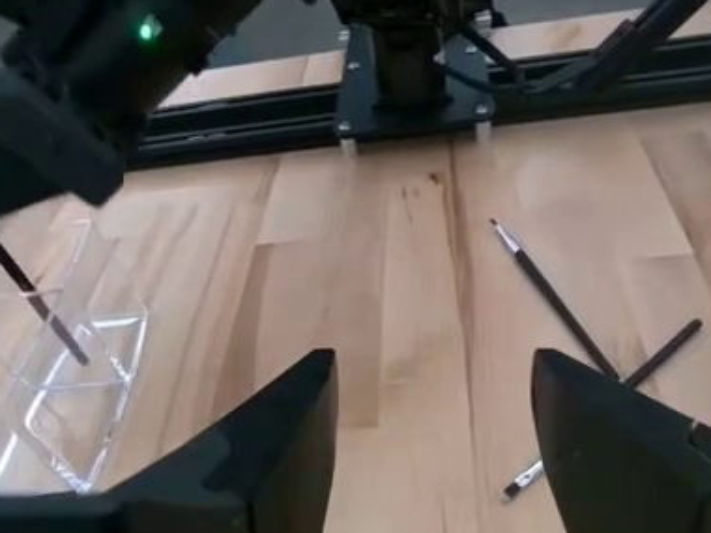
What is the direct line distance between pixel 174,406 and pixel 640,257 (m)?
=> ~0.280m
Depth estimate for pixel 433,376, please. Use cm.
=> I'd say 31.7cm.
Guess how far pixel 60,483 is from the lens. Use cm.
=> Around 31.3cm.
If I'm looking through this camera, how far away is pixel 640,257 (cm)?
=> Somewhere near 35.0cm.
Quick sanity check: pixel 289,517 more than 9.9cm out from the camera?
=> no
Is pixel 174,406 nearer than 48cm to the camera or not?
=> yes
